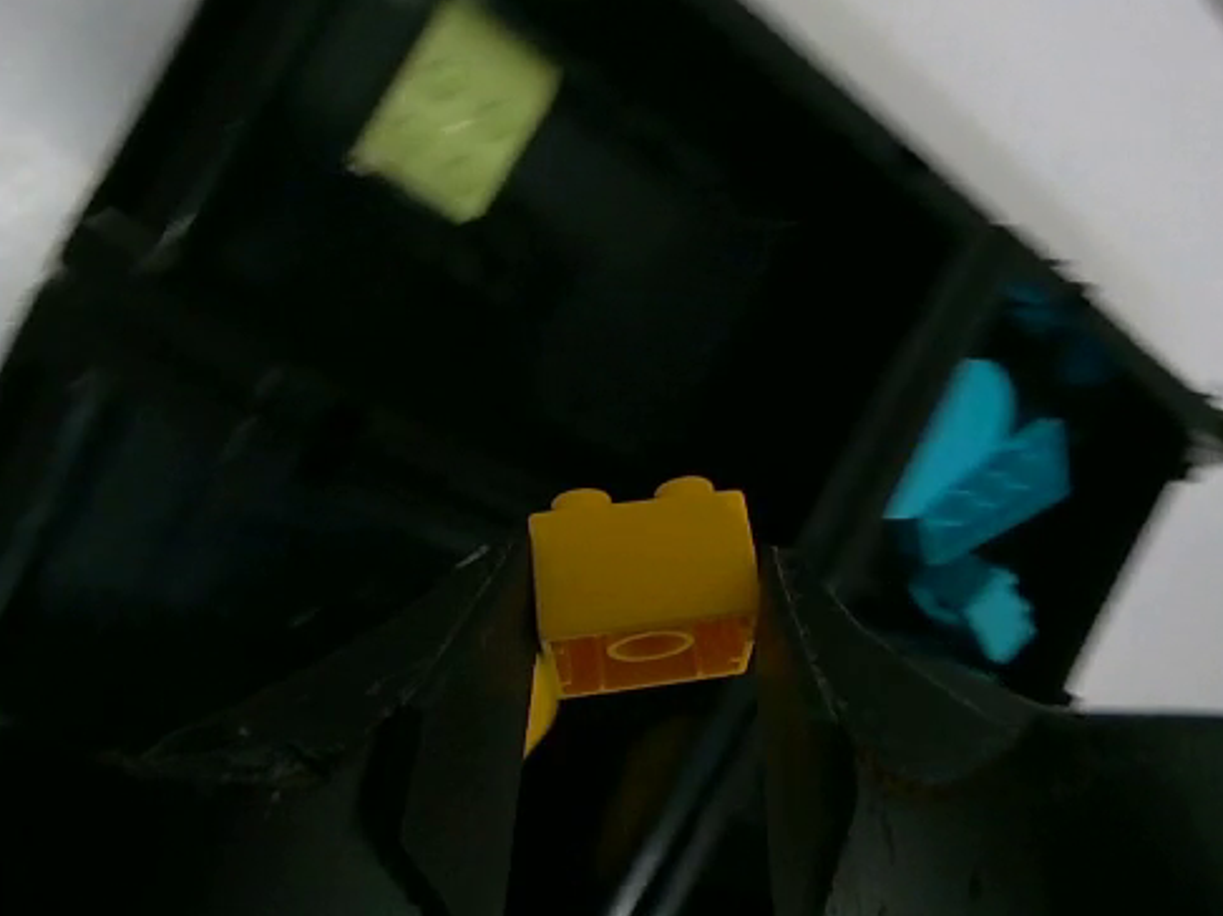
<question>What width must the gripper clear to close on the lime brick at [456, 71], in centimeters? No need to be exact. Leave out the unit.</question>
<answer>3</answer>
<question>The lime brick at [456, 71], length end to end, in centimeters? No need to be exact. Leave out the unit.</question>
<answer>5</answer>
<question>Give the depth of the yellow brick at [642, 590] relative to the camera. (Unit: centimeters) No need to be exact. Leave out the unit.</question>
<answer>14</answer>
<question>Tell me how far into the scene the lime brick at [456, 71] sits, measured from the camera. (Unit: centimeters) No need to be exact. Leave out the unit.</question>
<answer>24</answer>
